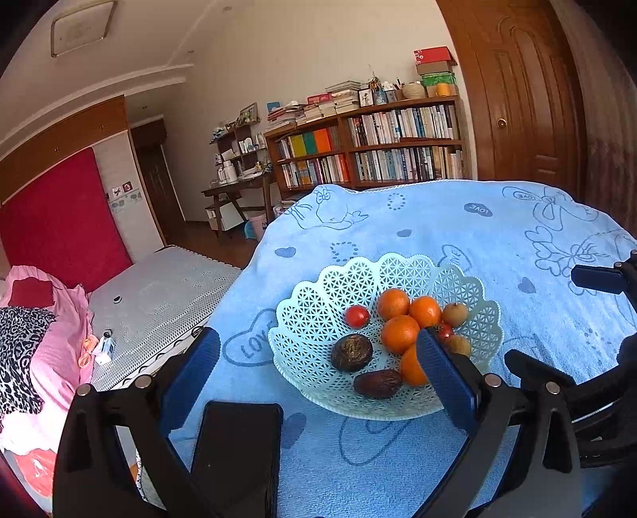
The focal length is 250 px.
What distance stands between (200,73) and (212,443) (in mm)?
4041

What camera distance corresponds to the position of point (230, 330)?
0.257m

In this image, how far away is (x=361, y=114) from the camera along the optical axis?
1.450 m

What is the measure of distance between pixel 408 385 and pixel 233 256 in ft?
8.622

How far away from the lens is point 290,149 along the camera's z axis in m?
2.029

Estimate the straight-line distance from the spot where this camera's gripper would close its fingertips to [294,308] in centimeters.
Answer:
13.7

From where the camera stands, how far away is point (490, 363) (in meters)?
0.138

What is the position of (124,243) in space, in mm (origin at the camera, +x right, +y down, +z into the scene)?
(-2671, -250, 2639)

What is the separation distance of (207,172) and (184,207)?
1.876 meters

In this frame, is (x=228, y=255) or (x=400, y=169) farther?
(x=228, y=255)

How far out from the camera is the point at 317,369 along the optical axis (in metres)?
0.216

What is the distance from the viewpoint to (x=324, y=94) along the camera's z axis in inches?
56.98

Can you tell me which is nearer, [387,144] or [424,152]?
[424,152]

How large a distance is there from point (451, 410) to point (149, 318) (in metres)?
1.361

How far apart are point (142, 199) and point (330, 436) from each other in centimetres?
384.8

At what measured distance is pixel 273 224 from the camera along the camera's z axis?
471 mm

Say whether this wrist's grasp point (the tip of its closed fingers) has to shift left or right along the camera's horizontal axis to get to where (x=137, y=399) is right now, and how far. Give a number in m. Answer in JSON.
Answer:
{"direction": "left", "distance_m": 0.058}

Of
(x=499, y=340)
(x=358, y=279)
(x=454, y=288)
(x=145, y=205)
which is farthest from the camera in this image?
(x=145, y=205)

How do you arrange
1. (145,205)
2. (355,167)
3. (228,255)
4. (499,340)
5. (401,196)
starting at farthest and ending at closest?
1. (145,205)
2. (228,255)
3. (355,167)
4. (401,196)
5. (499,340)

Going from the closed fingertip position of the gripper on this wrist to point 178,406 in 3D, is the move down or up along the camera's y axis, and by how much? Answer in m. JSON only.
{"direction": "down", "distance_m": 0.018}

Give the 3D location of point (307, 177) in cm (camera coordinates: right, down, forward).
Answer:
(-7.6, -72.6, 204.5)

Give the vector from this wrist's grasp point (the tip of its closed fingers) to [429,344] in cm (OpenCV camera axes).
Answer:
(5.1, 0.2, -3.4)

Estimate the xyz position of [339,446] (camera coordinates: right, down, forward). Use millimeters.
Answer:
(18, 148, 155)

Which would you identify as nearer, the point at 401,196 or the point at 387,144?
the point at 401,196

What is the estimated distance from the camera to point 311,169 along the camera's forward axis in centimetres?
198.0

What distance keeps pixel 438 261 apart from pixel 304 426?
0.972ft

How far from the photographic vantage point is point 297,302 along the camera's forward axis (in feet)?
0.887
